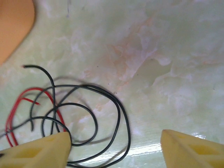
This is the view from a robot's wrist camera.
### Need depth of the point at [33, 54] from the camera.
207 mm

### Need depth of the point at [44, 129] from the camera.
210 mm

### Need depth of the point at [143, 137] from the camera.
172 mm

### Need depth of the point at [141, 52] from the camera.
167 mm

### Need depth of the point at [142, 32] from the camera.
166 mm

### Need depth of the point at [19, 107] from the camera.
219 mm

